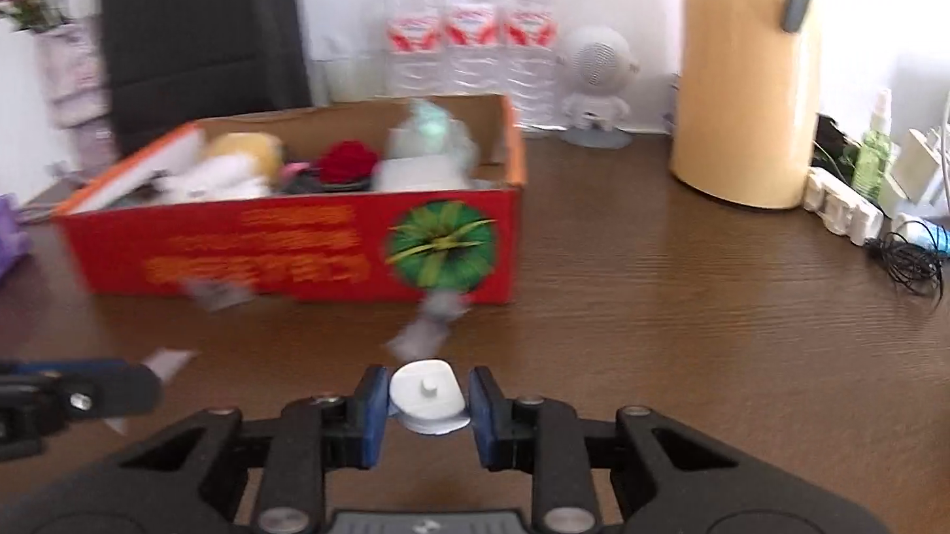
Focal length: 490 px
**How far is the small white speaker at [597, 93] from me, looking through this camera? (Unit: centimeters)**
47.9

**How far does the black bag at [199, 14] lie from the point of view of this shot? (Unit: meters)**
0.437

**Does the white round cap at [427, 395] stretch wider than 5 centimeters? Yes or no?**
No

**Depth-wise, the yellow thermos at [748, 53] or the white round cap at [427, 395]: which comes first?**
white round cap

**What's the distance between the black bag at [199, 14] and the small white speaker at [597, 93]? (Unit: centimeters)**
44.2

